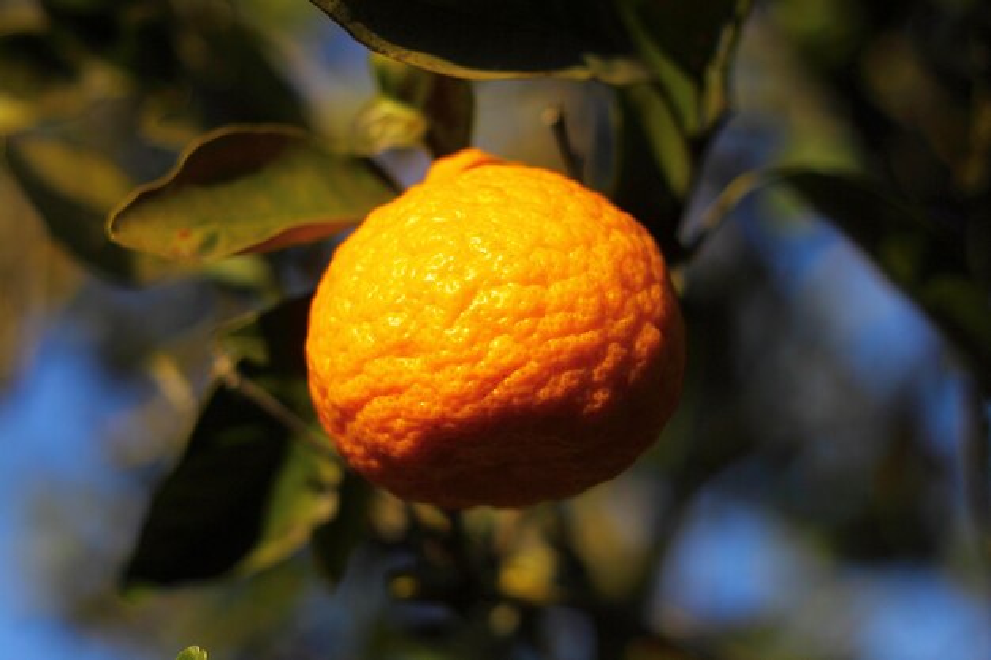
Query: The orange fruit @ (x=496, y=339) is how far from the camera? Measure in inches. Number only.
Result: 13.1
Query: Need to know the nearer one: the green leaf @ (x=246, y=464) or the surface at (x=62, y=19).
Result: green leaf @ (x=246, y=464)
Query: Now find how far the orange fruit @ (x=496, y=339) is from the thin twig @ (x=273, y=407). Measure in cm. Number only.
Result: 7.7
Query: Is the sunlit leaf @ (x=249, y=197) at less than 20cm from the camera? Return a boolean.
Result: False
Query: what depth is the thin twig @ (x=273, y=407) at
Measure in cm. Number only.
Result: 39.3
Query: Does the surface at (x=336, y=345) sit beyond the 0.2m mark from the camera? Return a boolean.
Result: True
